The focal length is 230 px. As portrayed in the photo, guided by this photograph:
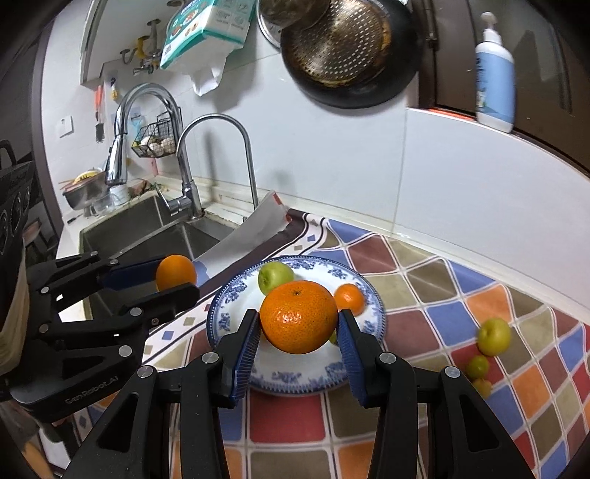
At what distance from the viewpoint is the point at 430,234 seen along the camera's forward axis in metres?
0.31

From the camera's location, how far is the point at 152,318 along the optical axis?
0.343ft

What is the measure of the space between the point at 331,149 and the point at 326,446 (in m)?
0.40

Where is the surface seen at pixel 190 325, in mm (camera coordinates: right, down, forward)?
(-142, 95, 267)

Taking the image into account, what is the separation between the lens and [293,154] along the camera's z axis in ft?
1.32

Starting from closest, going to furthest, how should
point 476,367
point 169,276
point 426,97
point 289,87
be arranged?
1. point 169,276
2. point 476,367
3. point 426,97
4. point 289,87

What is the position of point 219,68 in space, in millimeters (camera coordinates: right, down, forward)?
(-156, -367, 319)

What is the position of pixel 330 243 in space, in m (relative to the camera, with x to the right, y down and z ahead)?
(0.058, -0.018, 0.407)

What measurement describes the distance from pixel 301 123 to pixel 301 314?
361 mm

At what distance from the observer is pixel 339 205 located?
0.40 metres

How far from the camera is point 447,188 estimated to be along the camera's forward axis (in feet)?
0.86

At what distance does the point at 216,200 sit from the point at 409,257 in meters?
0.53

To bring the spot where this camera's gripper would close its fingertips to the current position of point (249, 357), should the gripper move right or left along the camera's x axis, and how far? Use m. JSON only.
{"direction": "left", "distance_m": 0.022}

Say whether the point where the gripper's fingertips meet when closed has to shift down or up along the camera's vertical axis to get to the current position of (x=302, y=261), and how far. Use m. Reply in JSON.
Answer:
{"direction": "up", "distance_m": 0.025}

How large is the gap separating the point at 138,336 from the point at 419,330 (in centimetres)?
28.5

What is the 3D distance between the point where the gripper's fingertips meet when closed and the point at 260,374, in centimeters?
12.0

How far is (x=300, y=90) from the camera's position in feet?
1.05

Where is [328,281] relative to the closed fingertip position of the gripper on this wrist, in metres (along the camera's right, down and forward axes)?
(0.043, 0.003, 0.193)

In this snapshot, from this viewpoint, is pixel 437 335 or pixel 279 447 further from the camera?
pixel 437 335

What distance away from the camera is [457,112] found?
23.4 centimetres

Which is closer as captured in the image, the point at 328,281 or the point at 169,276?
the point at 169,276

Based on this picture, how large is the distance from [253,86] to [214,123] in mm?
180

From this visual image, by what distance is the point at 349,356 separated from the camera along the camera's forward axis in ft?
0.29

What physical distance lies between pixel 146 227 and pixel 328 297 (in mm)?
873

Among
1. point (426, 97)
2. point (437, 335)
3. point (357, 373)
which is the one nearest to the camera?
point (357, 373)

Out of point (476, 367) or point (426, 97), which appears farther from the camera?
point (426, 97)

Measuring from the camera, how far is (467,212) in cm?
25.6
